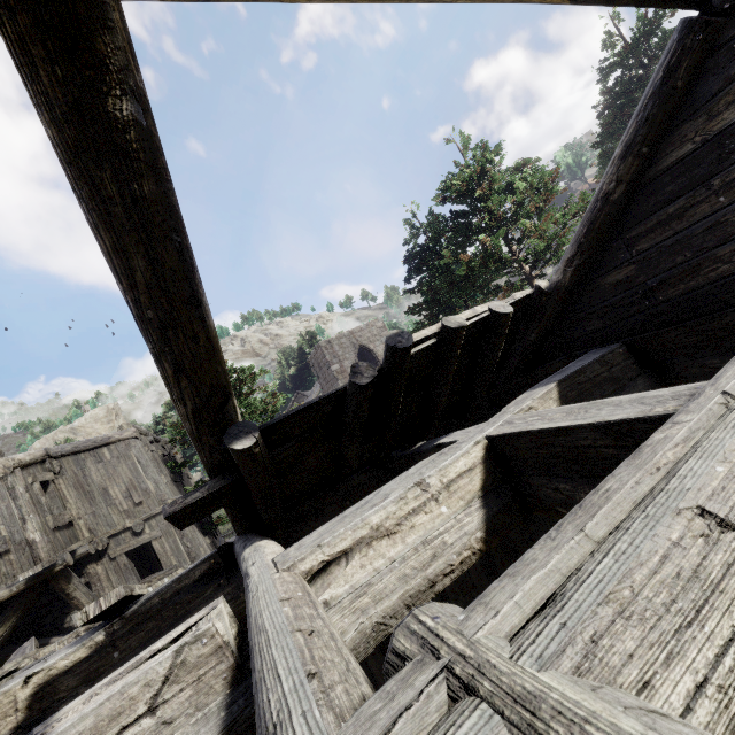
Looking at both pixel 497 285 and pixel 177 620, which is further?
pixel 497 285

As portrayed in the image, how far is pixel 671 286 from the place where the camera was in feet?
12.9

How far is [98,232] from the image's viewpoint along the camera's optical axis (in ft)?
6.27

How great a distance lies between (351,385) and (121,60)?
103 inches

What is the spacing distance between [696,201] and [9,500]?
44.4 feet

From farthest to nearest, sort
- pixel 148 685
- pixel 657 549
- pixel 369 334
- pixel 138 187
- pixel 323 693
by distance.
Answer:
pixel 369 334 → pixel 148 685 → pixel 138 187 → pixel 323 693 → pixel 657 549

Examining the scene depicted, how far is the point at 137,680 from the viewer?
6.75 ft

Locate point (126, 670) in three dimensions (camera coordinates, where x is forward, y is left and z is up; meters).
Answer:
(2.21, 1.45, -1.82)

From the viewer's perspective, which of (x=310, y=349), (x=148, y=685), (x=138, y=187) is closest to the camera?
(x=138, y=187)

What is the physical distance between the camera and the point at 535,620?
100 cm

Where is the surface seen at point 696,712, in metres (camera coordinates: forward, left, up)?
(0.77, -0.69, -0.73)

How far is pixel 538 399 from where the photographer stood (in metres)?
3.60

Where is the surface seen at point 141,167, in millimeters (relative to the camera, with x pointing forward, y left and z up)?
(1803, 1107, 983)

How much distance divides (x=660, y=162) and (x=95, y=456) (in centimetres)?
1457

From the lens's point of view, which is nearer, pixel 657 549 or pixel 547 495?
pixel 657 549

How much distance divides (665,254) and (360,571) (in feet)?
14.3

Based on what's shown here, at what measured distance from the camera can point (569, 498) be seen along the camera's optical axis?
2.68 meters

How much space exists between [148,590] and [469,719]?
4938mm

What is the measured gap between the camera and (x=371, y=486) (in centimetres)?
530

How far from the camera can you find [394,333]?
3658 mm

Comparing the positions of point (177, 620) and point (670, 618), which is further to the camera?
point (177, 620)

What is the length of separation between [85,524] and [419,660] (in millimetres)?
13350

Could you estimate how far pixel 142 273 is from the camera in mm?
2088
